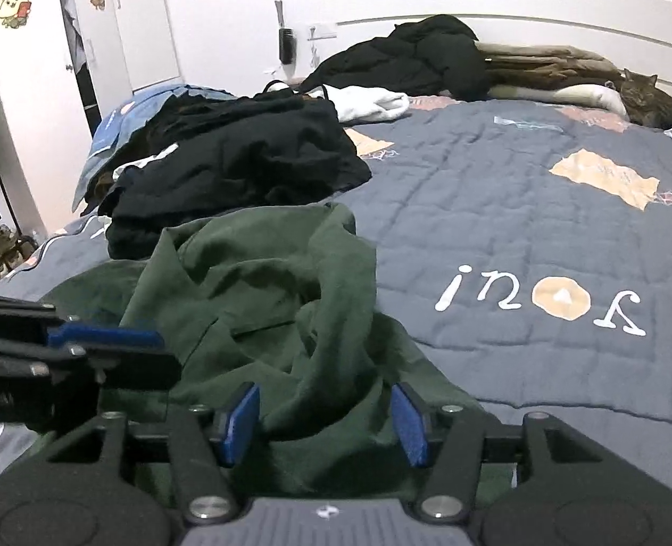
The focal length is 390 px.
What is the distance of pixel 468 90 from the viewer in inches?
42.47

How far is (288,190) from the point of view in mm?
529

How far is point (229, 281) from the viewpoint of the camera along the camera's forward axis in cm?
23.9

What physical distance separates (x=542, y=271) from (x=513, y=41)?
1.36 m

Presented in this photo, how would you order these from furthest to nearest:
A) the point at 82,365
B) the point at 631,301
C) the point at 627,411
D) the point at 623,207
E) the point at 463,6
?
1. the point at 463,6
2. the point at 623,207
3. the point at 631,301
4. the point at 627,411
5. the point at 82,365

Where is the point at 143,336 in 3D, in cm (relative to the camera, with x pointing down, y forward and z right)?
(2.9, 16.8, -9.0)

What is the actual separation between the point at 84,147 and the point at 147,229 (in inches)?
59.41

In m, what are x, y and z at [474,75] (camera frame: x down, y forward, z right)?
(-0.611, 1.062, 0.428)

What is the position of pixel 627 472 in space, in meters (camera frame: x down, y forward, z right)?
(0.037, 0.054, 0.057)

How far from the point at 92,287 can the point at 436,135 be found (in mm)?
701

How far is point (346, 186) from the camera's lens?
1.874ft

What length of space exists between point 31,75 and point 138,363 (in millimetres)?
1879

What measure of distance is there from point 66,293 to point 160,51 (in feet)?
7.54

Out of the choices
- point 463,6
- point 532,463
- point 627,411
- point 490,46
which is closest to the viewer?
point 532,463

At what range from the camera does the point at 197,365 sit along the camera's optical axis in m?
0.20

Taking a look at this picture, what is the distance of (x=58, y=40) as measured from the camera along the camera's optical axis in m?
1.21

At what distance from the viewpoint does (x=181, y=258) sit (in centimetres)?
25.7

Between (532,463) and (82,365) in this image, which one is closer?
(532,463)

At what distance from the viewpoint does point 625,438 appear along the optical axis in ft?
0.63

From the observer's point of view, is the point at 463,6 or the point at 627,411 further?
the point at 463,6

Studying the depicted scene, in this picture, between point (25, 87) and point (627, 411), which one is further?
point (25, 87)

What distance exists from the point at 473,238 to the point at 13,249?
2147 mm

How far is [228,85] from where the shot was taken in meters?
2.04
